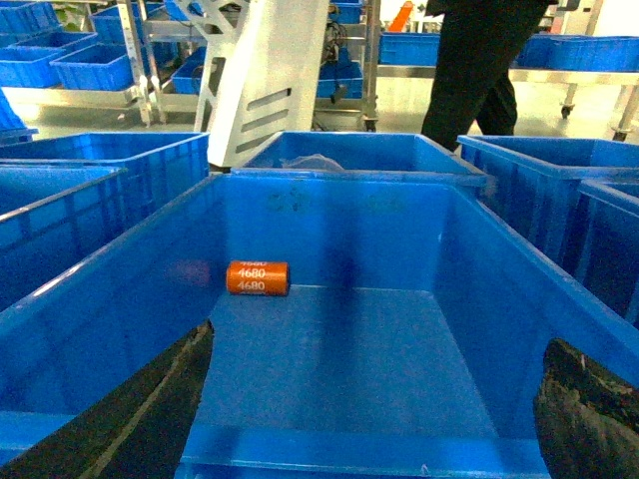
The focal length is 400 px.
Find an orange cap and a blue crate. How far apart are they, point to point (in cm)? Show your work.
Orange cap: at (265, 278), depth ≈ 52.0 cm
Blue crate: at (322, 386), depth ≈ 39.0 cm
Difference in the image plane ≈ 12.2 cm
Depth difference = 52.0 - 39.0 = 13.0 cm
Straight-line distance = √(difference in the image plane² + depth difference²) = √(12.2² + 13.0²) = 17.8 cm
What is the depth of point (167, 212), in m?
0.367
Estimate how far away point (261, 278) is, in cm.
52.0
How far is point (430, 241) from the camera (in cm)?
53.0
